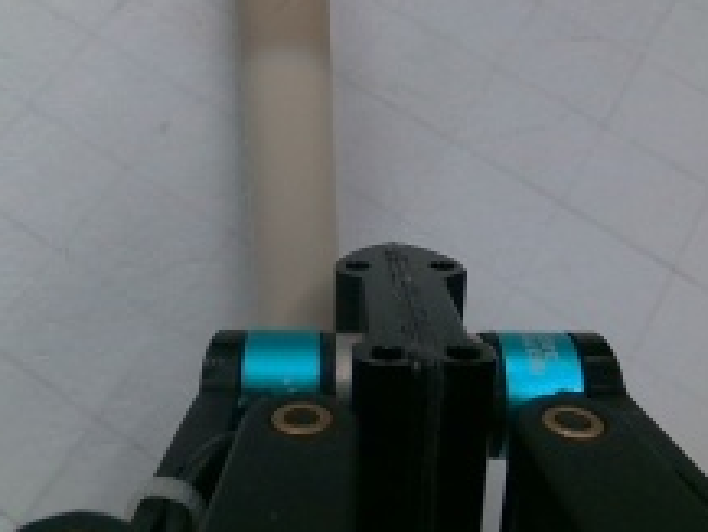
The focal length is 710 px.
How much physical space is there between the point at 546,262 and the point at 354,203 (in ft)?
0.122

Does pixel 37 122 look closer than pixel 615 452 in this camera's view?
No

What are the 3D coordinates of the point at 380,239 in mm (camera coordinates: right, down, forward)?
(5, -5, 131)

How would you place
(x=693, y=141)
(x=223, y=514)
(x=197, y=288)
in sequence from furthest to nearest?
(x=693, y=141)
(x=197, y=288)
(x=223, y=514)

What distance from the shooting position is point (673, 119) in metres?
0.146

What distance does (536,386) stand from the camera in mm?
77

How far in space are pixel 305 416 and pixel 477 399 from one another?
0.061 ft

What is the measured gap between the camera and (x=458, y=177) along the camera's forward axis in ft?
0.449

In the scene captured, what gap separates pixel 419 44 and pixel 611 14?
0.142 ft

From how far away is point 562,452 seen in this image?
0.066 meters

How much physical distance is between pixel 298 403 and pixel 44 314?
0.069 metres

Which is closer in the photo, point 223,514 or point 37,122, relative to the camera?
point 223,514

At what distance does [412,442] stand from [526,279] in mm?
64

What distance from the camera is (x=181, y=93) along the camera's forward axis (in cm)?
13.7

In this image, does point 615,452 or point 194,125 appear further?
point 194,125

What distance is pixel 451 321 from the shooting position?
82mm

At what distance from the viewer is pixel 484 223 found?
0.134 metres

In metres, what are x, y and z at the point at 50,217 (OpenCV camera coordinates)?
(-0.055, -0.009, 0.126)

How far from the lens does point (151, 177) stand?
0.428 ft

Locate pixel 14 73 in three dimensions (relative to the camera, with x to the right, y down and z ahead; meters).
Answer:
(-0.066, -0.038, 0.135)

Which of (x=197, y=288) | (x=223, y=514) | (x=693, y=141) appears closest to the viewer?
(x=223, y=514)

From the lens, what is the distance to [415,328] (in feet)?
0.264

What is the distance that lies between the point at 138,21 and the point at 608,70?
97mm
